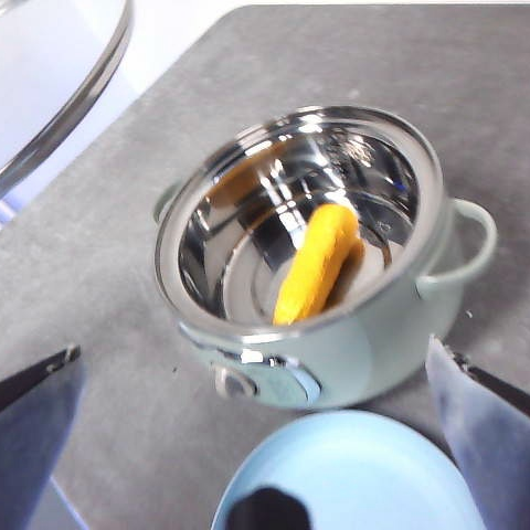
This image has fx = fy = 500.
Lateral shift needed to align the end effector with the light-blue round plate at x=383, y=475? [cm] right by 9.2 cm
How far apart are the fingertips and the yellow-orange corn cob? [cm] 28.3 cm
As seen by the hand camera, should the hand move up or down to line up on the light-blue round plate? down
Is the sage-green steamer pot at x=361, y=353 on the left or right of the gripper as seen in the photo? right
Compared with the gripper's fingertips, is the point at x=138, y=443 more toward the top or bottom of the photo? bottom
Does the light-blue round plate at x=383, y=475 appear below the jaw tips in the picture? yes
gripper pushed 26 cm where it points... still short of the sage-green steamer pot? no
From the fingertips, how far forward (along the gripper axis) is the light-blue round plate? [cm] 17.3 cm
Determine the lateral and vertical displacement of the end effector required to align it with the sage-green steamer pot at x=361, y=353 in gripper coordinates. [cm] right by 7.0 cm; down by 11.1 cm
